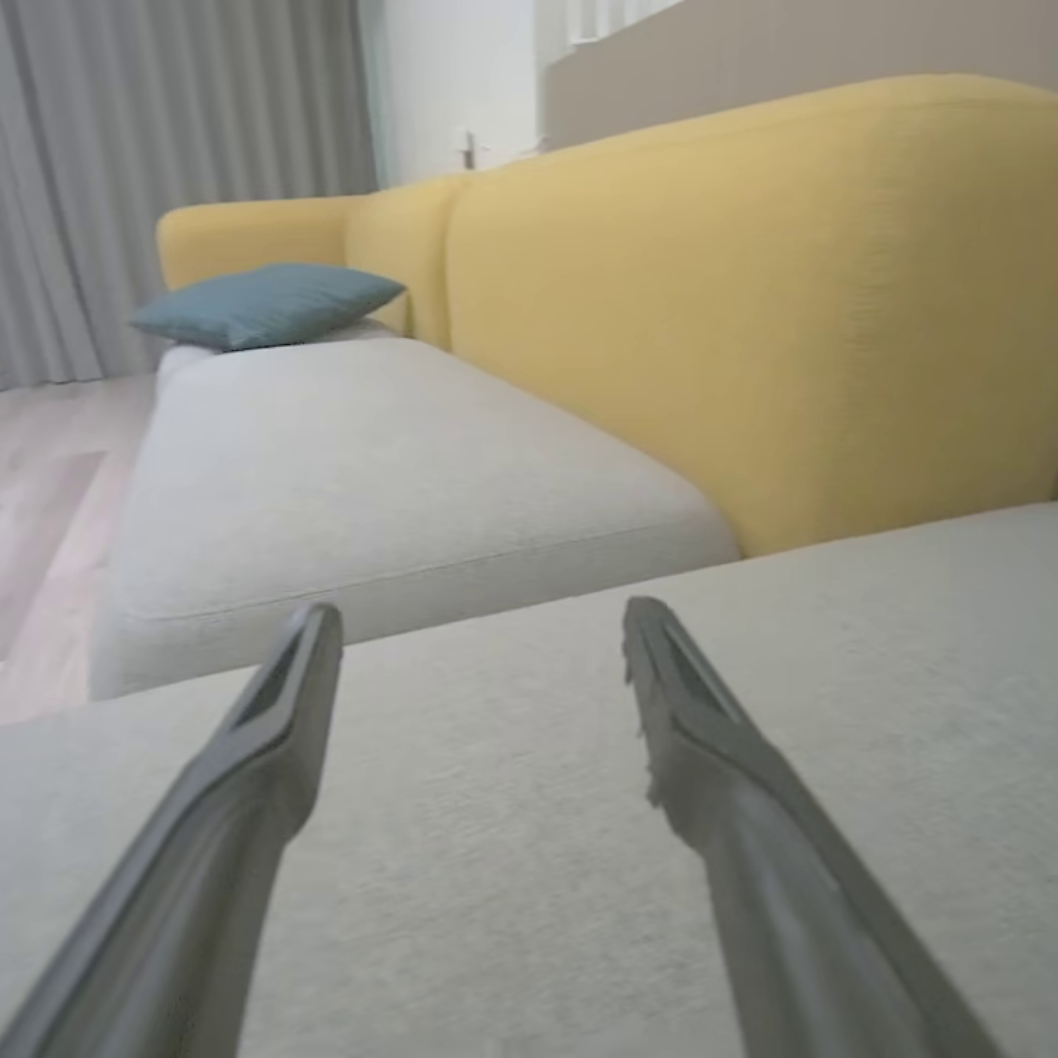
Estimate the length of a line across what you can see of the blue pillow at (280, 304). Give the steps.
Actual size ≈ 64.4 cm
Endpoints: (131, 322), (404, 290)
Size in the image = sqrt((404 - 131)^2 + (322 - 290)^2) = 275 px
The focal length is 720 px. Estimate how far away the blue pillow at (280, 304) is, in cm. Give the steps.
Distance = focal length * actual size / size in the image = 720 * 64.4 / 275 = 168.6 cm
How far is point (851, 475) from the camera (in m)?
0.61
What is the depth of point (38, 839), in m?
0.27
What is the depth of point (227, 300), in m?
1.58
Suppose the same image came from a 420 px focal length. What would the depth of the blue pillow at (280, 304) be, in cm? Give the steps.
Distance = focal length * actual size / size in the image = 420 * 64.4 / 275 = 98.4 cm
